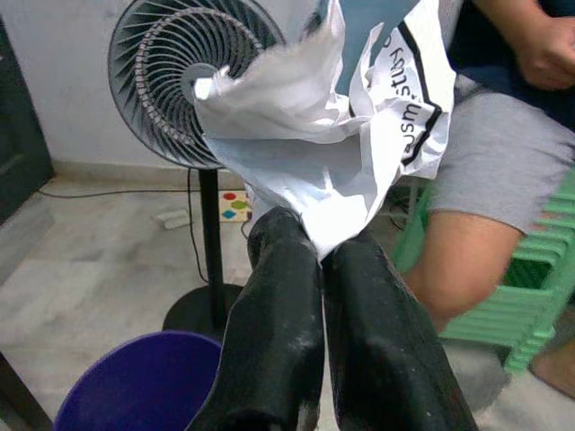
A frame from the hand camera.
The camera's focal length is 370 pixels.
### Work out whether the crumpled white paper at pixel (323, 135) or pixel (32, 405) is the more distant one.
Pixel (32, 405)

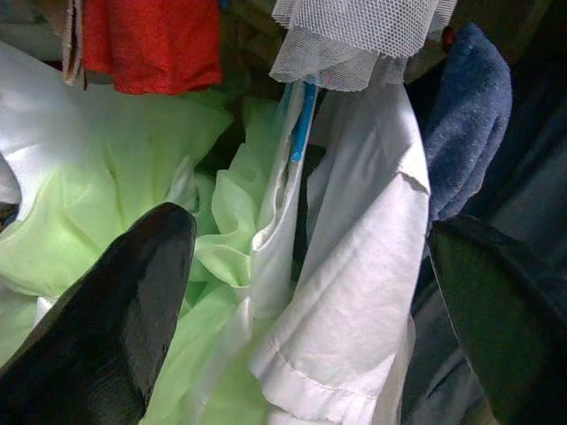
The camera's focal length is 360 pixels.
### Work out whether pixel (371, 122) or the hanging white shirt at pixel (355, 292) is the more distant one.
Pixel (371, 122)

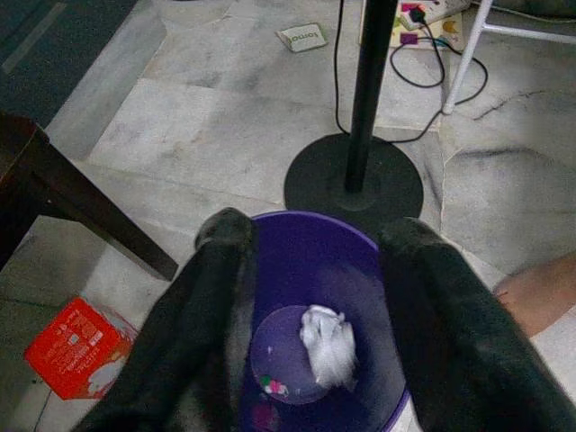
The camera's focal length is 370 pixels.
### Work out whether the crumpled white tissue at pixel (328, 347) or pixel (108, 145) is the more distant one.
Pixel (108, 145)

